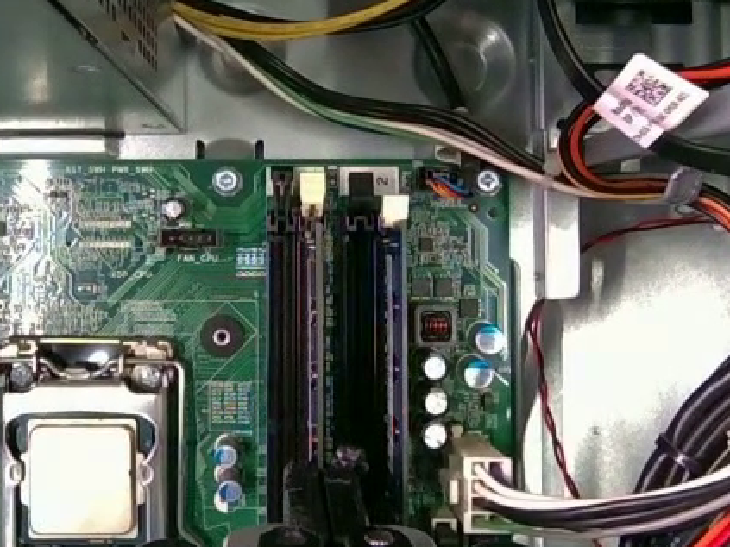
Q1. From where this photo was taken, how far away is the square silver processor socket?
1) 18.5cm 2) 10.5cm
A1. 1

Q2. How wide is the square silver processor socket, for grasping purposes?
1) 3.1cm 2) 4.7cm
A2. 1

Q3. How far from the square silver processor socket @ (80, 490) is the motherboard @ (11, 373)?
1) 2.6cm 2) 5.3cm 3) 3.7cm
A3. 3

